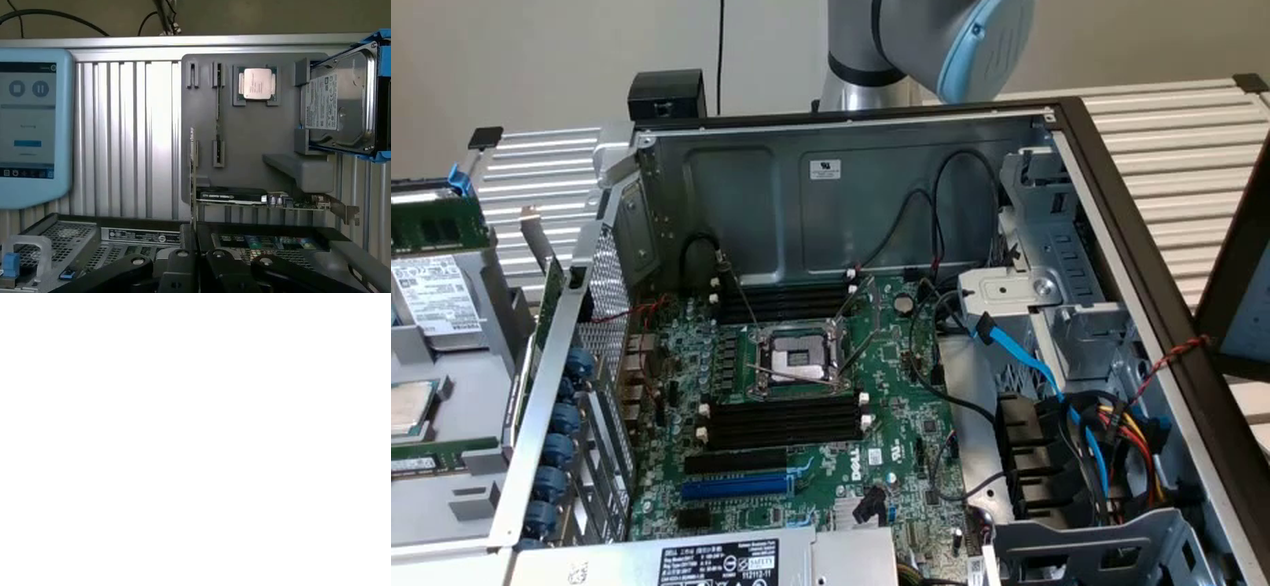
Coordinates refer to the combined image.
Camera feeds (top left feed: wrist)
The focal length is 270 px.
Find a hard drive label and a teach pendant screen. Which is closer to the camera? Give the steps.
Hard drive label: at (327, 105), depth ≈ 30.1 cm
Teach pendant screen: at (7, 111), depth ≈ 38.0 cm
Comparison: 30.1 < 38.0
Closer: hard drive label
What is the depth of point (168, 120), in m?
0.401
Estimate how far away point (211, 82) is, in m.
0.383
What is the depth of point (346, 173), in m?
0.388
